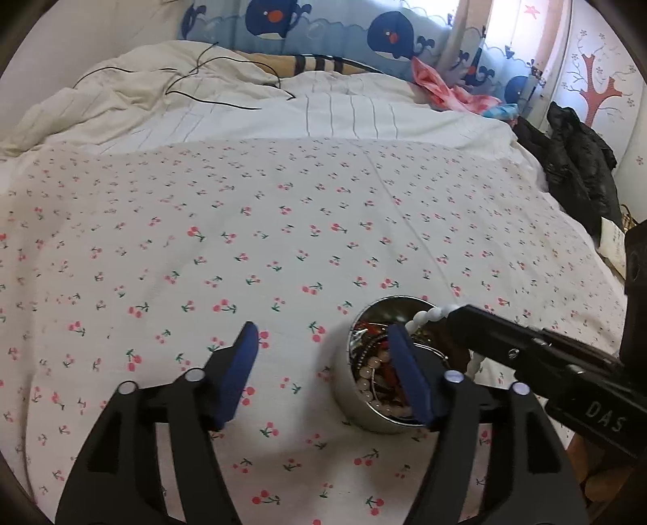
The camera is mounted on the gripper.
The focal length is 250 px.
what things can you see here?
gripper, metal bowl, beads and jewelry, cherry-print sheet, black cable, pink cloth, black jacket, whale-print curtain

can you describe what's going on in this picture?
a black gripper with blue pads is at a metal bowl of beads and jewelry on a bed with a cherry-print sheet, with a cable, some clothes and a whale-print curtain in the background.

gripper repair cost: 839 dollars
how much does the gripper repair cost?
the gripper repair costs 839 dollars.

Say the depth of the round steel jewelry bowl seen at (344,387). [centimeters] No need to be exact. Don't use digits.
Fourteen centimetres.

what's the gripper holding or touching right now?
a round metal bowl

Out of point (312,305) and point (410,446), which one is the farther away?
Point (312,305).

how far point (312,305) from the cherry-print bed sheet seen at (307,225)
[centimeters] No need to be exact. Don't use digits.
Ten centimetres.

